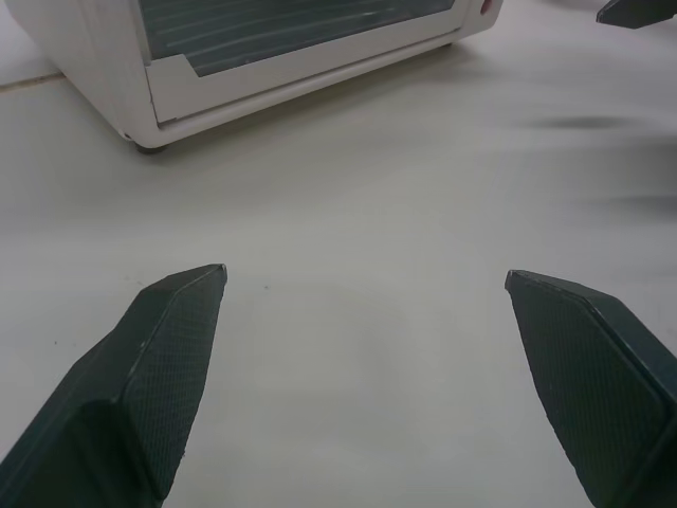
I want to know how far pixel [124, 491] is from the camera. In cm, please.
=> 6.3
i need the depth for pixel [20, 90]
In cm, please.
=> 25.8
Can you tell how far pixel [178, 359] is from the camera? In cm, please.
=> 7.2
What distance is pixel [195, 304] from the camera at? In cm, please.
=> 8.1
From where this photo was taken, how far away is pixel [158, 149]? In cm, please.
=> 23.3
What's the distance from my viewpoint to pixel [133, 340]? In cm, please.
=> 6.4
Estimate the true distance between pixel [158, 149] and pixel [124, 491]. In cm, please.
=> 20.7
